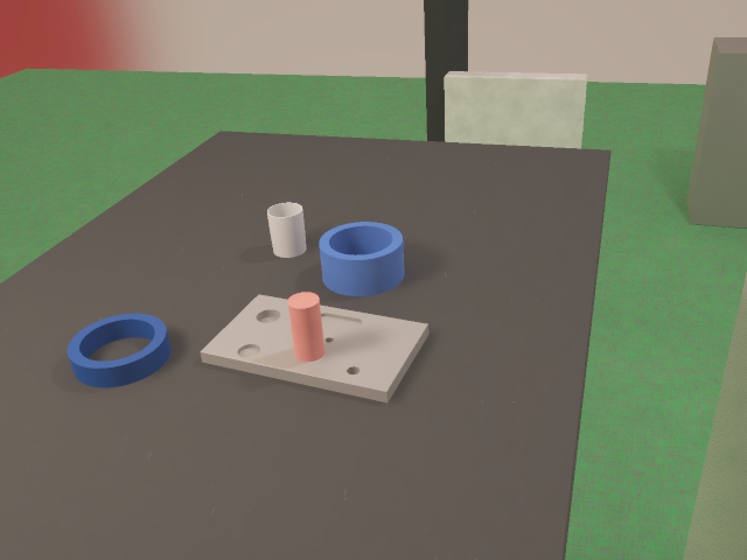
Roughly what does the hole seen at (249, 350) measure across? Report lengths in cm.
2.3
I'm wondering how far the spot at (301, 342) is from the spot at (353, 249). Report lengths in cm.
23.1
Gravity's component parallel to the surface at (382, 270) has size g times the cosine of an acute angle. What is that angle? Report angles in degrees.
0
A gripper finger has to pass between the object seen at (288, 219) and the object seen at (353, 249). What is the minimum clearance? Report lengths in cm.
5.2
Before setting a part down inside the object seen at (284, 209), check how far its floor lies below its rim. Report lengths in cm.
5.1
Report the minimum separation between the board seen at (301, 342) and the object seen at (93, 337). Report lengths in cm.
3.8
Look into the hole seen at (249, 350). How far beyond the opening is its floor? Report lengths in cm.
0.5
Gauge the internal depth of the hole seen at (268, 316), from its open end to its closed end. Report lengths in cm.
1.0
